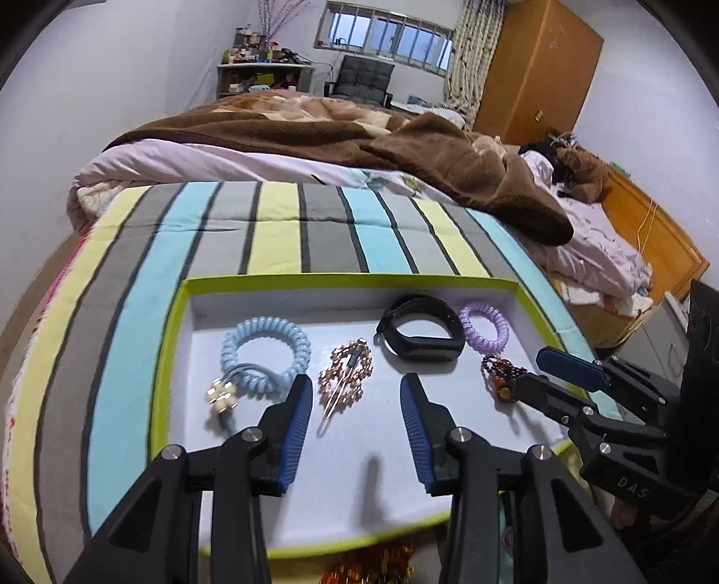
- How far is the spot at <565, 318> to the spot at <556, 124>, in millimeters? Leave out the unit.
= 2099
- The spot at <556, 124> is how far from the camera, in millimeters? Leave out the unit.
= 1395
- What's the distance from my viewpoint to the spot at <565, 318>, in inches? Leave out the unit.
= 10.6
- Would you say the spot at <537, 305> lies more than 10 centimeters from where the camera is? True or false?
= True.
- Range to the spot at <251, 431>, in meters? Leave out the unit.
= 0.075
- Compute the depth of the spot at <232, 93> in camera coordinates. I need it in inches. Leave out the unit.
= 65.7
